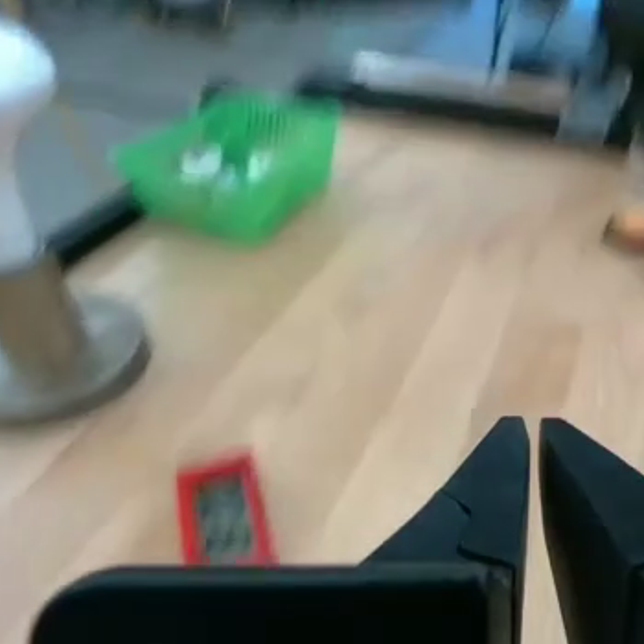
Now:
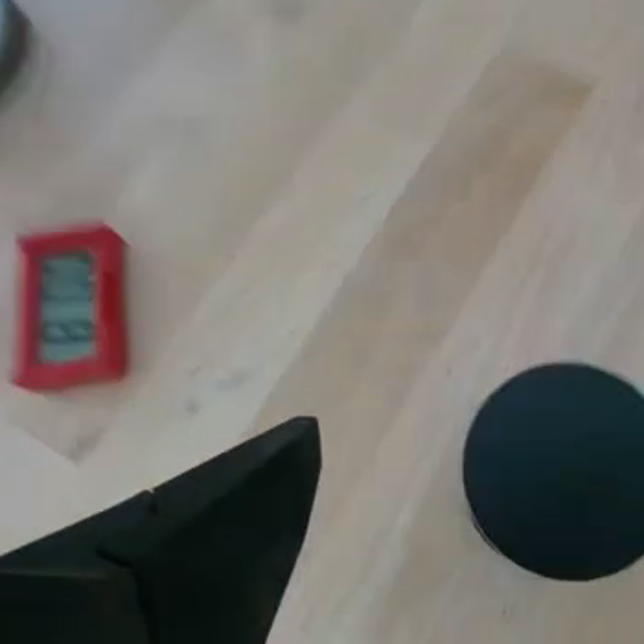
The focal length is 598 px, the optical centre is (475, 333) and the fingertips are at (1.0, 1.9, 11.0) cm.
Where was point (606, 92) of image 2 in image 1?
[592, 329]
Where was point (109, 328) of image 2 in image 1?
[260, 531]
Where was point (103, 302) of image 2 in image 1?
[257, 507]
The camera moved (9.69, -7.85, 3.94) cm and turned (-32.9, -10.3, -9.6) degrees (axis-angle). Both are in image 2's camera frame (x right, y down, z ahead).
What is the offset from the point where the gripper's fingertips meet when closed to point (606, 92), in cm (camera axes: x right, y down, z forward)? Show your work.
In image 1: (592, 329)
Lens distortion: small
Without the rotation = (592, 329) rotated by (32.9, 10.3, 9.6) degrees = (779, -33)
Parallax in x = 779 − 606 = 173 px
Pixels from centre = 779 − 475 = 304 px
Depth = (focal length × move right − pixels from centre × move ahead) / parallax = (598 × 9.69 − 304 × 3.94) / 173 = (5794.62 − 1197.76) / 173 = 4596.86 / 173 = 26.6 cm
Right of the camera = (x − centre x) × depth / focal length = (606 − 475) × 26.6 / 598 = 5.8 cm
Down from the camera = (y − centre y) × depth / focal length = (92 − 333) × 26.6 / 598 = -10.7 cm
From the fingertips = (right, down, depth) − fingertips = (5.8, -10.7, 26.6) − (1.0, 1.9, 11.0) = (4.8, -12.6, 15.6) cm
Between the fingers? no
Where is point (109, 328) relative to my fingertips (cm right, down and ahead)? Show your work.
In image 1: (260, 531)
Lens distortion: small
Without the rotation = (260, 531) rotated by (32.9, 10.3, 9.6) degrees = (379, 149)
Parallax in x = 379 − 109 = 270 px
Pixels from centre = 379 − 475 = -96 px
Depth = (focal length × move right − pixels from centre × move ahead) / parallax = (598 × 9.69 − (-96) × 3.94) / 270 = (5794.62 − (-378.24)) / 270 = 6172.86 / 270 = 22.9 cm
Right of the camera ≈ -14.2 cm
Down from the camera ≈ -0.2 cm
From the fingertips = (right, down, depth) − fingertips = (-14.2, -0.2, 22.9) − (1.0, 1.9, 11.0) = (-15.2, -2.1, 11.9) cm
Between the fingers? no
